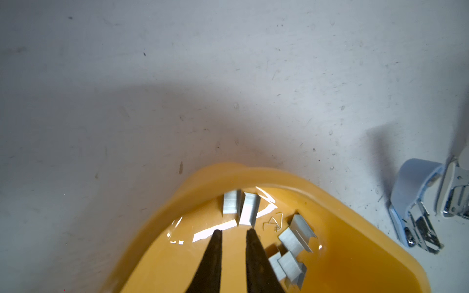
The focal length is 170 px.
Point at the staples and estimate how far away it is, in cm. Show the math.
Position in the image: (250, 212)
Edges: (246, 225), (253, 194)
Size in the image = sqrt((253 - 246)**2 + (225 - 194)**2) = 32 px
Physical size ~ 2.4 cm
Distance from the camera = focal length * physical size / size in the image = 170 * 2.4 / 32 = 12.8 cm
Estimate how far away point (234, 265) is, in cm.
13.0
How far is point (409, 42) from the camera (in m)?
0.146
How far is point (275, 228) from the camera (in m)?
0.133
